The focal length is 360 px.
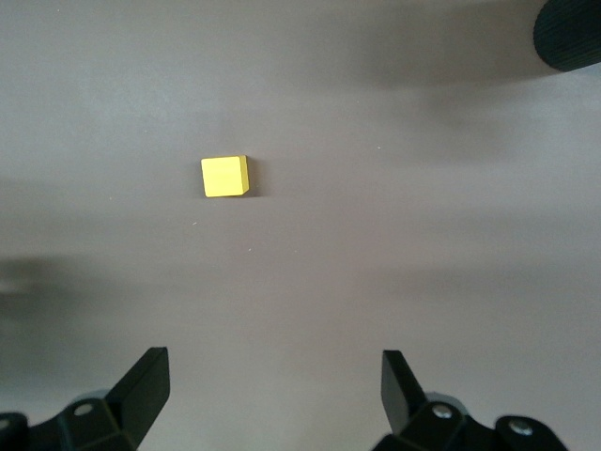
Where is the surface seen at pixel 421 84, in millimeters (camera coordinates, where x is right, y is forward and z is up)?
(153, 467, 185)

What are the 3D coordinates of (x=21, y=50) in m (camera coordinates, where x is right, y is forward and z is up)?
(-0.386, 0.495, 0.242)

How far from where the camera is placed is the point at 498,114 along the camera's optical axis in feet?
1.535

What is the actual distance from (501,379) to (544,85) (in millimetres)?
423

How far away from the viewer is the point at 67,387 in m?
0.615

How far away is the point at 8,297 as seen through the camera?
58.3 centimetres

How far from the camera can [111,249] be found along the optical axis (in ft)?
1.807

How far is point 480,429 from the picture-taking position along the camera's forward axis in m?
0.104

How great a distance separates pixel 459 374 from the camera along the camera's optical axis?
21.85 inches

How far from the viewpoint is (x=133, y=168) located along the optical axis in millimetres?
520

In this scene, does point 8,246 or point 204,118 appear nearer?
point 204,118

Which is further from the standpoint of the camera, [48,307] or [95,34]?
[48,307]

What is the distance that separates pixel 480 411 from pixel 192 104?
24.83 inches

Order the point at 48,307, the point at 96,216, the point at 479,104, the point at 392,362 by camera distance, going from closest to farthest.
the point at 392,362 < the point at 479,104 < the point at 96,216 < the point at 48,307

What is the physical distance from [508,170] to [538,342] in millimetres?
263

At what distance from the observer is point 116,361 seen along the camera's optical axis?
59.6 cm

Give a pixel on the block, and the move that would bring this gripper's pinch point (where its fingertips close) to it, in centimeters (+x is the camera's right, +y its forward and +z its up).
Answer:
[226,177], offset (-8.6, 29.9, 12.3)

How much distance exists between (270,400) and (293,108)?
1.499 ft
